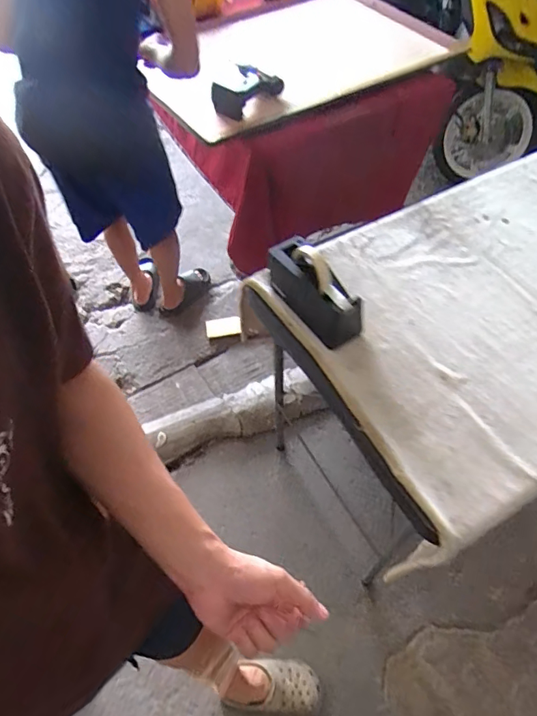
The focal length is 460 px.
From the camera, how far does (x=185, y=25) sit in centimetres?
103.0

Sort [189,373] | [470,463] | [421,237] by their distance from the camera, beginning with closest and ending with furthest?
[470,463] < [421,237] < [189,373]

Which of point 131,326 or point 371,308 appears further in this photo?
point 131,326

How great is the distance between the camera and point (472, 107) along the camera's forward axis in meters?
1.966

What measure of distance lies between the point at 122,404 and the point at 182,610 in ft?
1.515

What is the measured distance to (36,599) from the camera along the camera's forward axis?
369 millimetres

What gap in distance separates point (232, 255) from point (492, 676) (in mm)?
1388

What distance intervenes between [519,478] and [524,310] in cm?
34.4

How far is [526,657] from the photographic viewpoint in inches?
46.48

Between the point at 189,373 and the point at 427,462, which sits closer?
the point at 427,462

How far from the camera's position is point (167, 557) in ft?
1.416

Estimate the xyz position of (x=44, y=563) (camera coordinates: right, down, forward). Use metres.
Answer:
(-0.181, 0.166, 0.375)

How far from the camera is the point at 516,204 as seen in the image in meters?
1.068

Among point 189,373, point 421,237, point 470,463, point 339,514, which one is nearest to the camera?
point 470,463

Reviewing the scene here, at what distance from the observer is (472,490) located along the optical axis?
2.242 feet

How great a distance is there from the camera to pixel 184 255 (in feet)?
6.334

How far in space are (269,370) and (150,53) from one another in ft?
3.310

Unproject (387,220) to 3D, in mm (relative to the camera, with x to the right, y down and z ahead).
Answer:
(265, -307, 1032)

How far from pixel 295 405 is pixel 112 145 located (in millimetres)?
929

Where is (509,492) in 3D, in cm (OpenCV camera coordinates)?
(35.3, 19.7, 67.7)

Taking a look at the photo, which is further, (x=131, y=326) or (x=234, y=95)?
(x=131, y=326)

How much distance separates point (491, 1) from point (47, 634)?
243.6 cm

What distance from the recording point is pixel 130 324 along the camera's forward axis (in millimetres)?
1796
